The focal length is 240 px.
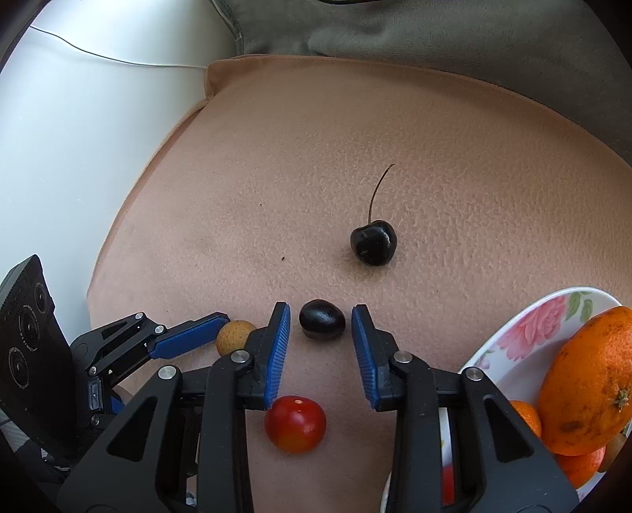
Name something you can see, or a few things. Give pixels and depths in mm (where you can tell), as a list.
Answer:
- stemmed dark cherry (373, 242): 122 mm
- tomato (296, 423): 93 mm
- white wall (79, 158)
- dark stemless cherry (322, 319): 118 mm
- floral plate (525, 336)

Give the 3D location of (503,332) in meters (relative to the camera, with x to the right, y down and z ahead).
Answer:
(0.077, 0.034, 0.075)

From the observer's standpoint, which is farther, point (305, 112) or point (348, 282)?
point (305, 112)

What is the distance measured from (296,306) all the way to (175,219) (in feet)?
0.518

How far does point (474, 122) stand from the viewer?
14.1 centimetres

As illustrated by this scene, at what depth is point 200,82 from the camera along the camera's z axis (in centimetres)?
26.6

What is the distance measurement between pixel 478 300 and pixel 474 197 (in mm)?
63

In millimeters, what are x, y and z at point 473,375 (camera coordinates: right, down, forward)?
(54, 44, 64)

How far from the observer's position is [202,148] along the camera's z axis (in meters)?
0.241

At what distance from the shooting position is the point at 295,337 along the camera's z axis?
0.444 feet

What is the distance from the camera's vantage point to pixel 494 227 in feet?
0.386

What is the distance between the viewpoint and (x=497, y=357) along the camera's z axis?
3.01 inches

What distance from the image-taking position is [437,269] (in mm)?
123

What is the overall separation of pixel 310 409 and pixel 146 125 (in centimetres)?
36.8

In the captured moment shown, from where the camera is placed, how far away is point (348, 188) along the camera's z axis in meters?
0.160

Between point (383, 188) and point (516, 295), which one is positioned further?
point (383, 188)

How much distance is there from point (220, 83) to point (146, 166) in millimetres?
161

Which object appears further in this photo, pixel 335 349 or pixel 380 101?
pixel 380 101
